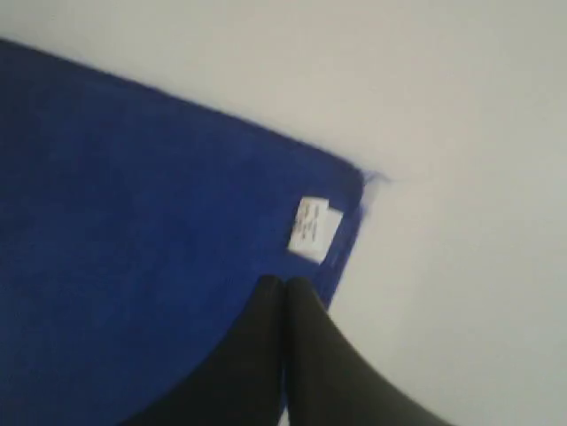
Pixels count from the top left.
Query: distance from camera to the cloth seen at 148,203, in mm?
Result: Roughly 217 mm
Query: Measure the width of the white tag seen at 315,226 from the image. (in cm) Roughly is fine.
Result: Roughly 2 cm
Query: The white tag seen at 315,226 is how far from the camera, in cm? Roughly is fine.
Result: Roughly 21 cm
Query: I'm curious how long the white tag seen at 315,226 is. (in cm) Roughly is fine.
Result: Roughly 3 cm
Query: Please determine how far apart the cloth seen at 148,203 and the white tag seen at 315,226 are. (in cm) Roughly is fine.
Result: Roughly 8 cm
